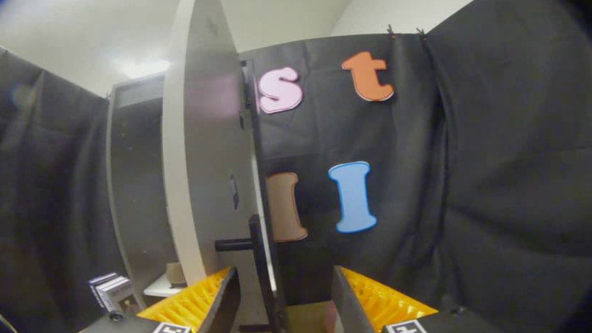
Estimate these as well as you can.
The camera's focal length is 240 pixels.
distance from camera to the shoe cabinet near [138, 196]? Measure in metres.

0.548

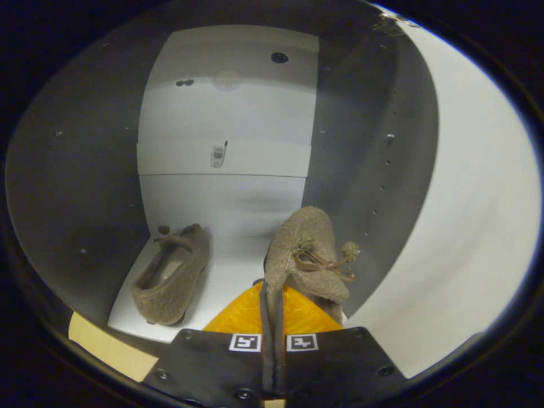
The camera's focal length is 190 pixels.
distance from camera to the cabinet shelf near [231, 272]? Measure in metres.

0.296

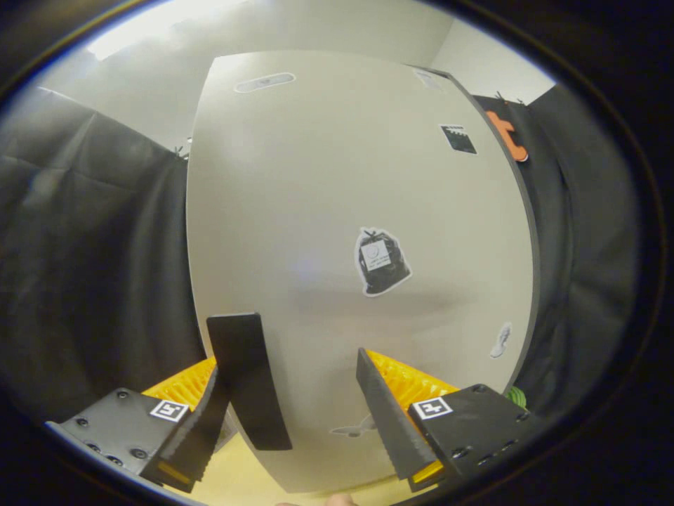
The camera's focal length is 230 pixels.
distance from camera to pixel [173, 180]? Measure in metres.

0.781

